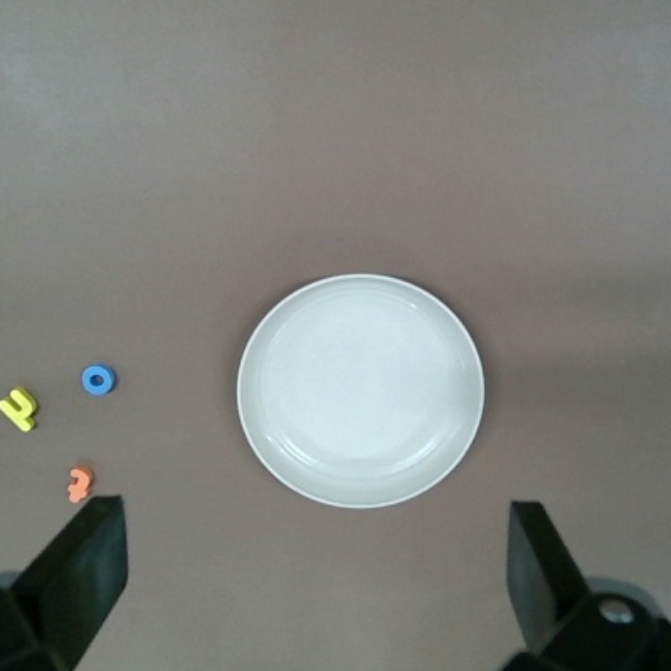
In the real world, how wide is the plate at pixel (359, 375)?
19.8 cm
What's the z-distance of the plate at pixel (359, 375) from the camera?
54.0 cm from the camera.
